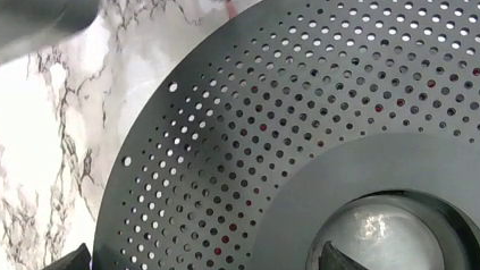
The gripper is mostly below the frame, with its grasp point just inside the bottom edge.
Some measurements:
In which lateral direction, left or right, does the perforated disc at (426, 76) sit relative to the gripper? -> right
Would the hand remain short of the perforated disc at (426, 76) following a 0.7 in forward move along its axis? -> Yep.
